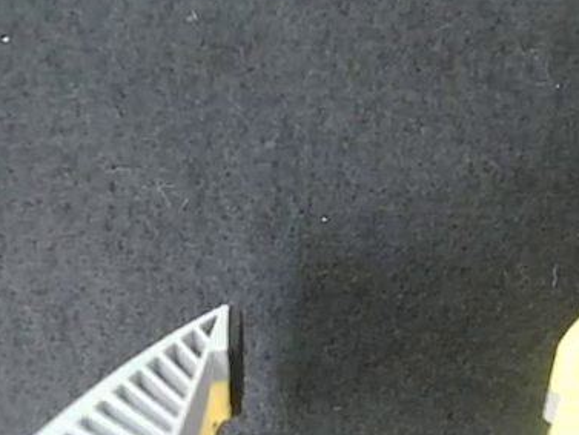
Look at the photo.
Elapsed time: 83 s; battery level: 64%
Prompt: How far from point column 85, row 34 is the black tabletop @ column 258, row 45?
Response: around 36 mm

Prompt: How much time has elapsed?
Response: 83 s

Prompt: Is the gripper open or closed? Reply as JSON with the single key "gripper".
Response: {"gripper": "open"}

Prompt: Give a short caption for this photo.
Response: Ribbed grey gripper finger over a dark, fuzzy surface

Prompt: How far away from the viewer does the black tabletop @ column 258, row 45 sit?
Response: around 140 mm

Prompt: How far do you reckon point column 220, row 151 is from point column 416, row 260?
Response: around 45 mm

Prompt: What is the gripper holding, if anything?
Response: Nothing

Prompt: Are the camera and point column 416, row 260 less than 96 mm apart? Yes or no?
Response: no

